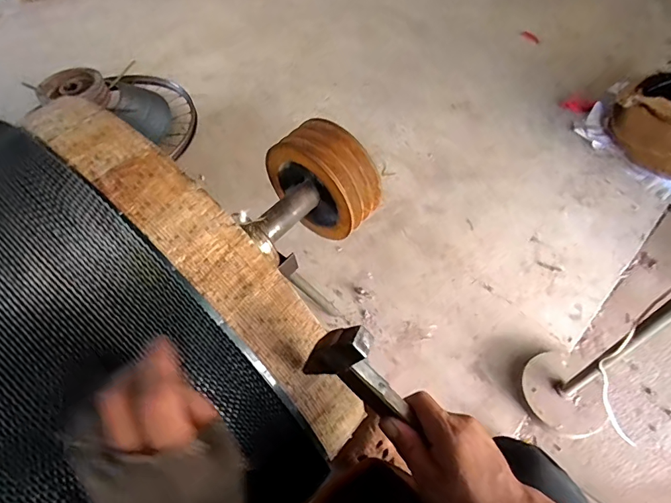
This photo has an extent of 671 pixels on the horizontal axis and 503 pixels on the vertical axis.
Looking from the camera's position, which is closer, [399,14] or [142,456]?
[142,456]

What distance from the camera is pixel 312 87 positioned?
166.0 cm

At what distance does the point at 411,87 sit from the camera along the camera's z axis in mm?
1648

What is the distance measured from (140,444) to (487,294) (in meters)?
0.949

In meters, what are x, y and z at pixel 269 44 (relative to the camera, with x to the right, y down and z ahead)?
(-0.288, -0.898, 1.876)

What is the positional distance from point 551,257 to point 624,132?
0.504 meters

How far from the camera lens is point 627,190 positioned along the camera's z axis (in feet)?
3.905

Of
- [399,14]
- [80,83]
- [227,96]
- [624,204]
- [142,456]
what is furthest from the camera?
[399,14]

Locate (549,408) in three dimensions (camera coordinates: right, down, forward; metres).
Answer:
(0.430, 0.315, 0.881)

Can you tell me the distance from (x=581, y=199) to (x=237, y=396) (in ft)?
3.769

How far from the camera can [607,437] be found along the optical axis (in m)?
0.848

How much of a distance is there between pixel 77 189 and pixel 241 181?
1.039m

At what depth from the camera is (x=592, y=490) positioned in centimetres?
80.9

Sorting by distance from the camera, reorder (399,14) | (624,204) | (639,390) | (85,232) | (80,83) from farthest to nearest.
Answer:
(399,14), (80,83), (624,204), (639,390), (85,232)

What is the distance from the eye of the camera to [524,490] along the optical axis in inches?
14.19

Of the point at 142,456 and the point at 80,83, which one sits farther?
the point at 80,83

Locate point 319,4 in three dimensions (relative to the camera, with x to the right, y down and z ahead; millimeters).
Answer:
(-76, -1162, 2045)

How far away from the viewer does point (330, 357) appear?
350mm

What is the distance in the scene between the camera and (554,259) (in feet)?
3.642

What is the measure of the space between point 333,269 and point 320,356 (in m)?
0.799

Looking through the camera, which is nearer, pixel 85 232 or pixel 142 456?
pixel 142 456

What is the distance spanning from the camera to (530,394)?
2.928 ft
